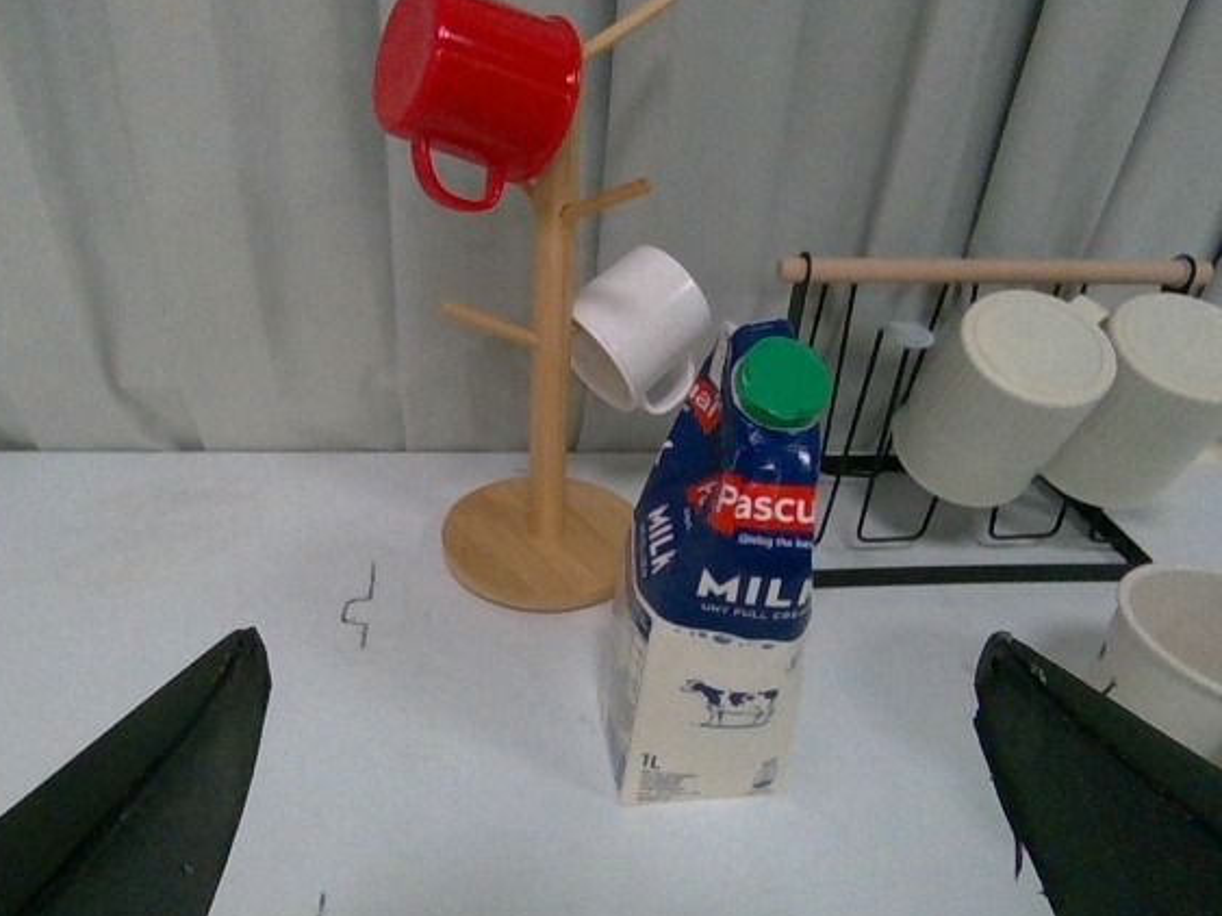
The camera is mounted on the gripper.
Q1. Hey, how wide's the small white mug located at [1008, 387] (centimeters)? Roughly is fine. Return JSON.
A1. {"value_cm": 8}

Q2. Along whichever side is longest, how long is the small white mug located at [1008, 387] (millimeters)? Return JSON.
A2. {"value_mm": 119}

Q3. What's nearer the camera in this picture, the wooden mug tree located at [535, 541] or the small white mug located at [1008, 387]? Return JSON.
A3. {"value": "small white mug"}

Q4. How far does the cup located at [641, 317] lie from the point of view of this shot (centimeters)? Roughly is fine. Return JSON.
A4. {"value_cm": 46}

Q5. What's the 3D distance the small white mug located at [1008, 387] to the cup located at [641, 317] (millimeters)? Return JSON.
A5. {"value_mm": 182}

